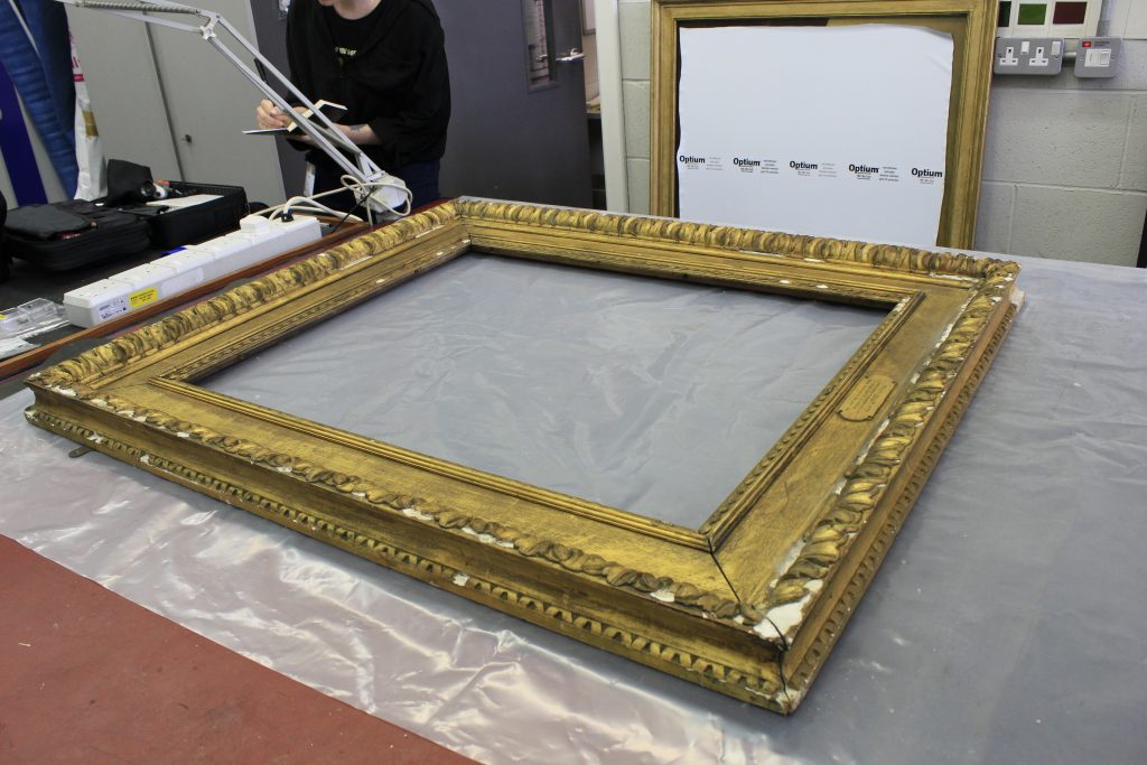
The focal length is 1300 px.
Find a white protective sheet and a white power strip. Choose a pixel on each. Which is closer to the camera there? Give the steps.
White protective sheet: pixel (816, 130), depth ≈ 301.1 cm
White power strip: pixel (188, 268), depth ≈ 226.3 cm
Depths: 226.3 < 301.1
Closer to the camera: white power strip
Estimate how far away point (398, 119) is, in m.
2.907
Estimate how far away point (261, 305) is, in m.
2.045
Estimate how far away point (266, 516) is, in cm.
161.8
